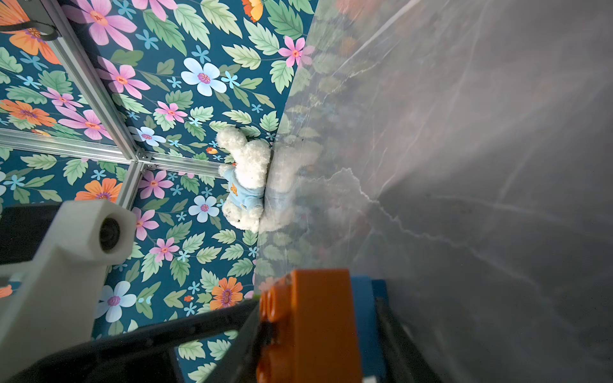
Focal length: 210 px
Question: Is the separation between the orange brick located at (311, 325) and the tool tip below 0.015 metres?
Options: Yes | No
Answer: No

